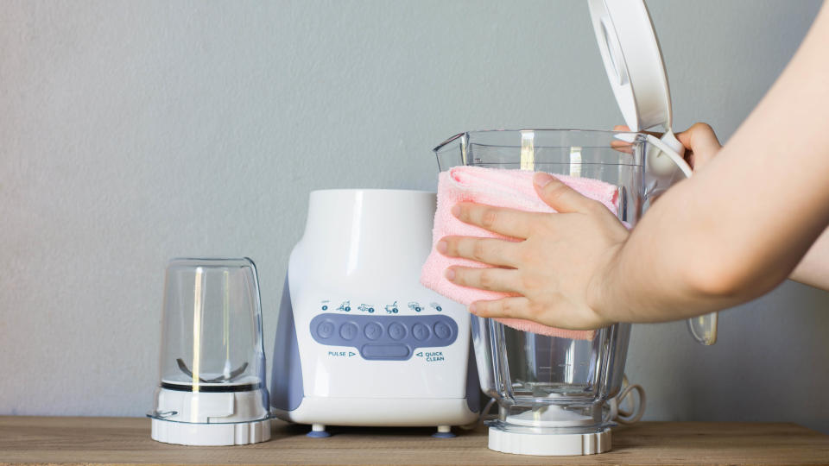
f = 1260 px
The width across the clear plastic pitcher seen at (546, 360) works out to 6.8 inches.
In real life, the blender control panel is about 4.4 inches long.
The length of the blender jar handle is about 6.0 inches.
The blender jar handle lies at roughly 35.7 inches from the camera.
